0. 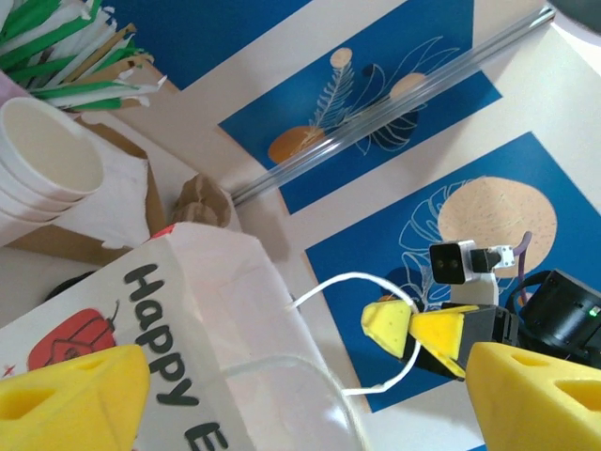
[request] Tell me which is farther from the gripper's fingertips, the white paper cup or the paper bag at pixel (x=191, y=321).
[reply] The white paper cup.
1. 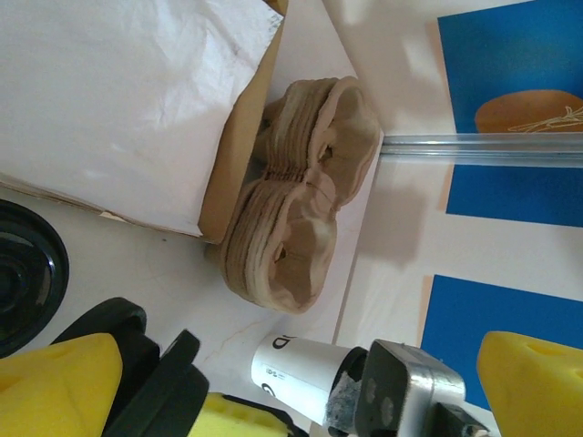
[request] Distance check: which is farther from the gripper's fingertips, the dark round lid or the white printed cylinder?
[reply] The white printed cylinder.
